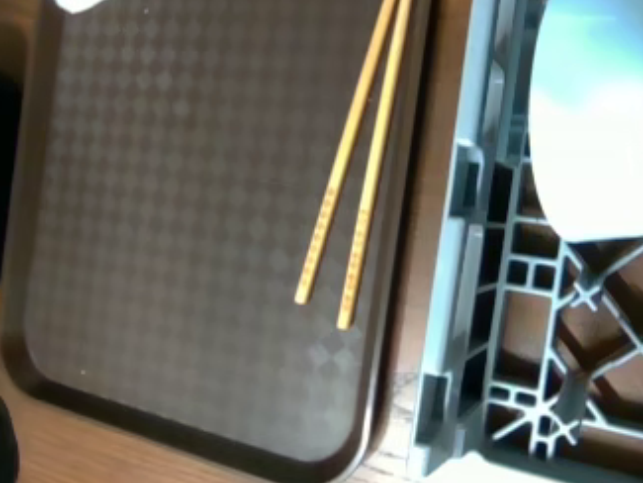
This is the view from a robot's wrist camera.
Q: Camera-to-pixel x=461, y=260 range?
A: Around 26.2 cm
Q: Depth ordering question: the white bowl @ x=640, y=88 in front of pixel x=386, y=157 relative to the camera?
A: Yes
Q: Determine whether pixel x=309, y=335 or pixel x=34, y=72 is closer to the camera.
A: Pixel x=309, y=335
